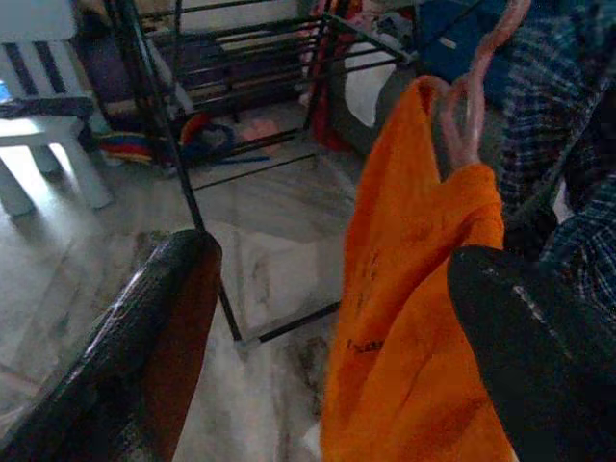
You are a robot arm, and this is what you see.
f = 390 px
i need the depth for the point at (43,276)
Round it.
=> 102 centimeters
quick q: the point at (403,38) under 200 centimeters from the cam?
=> yes
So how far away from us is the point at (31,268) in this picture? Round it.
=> 104 centimeters
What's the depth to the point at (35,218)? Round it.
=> 117 centimeters
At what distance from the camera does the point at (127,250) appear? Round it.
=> 108 centimeters
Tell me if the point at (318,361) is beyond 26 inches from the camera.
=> yes
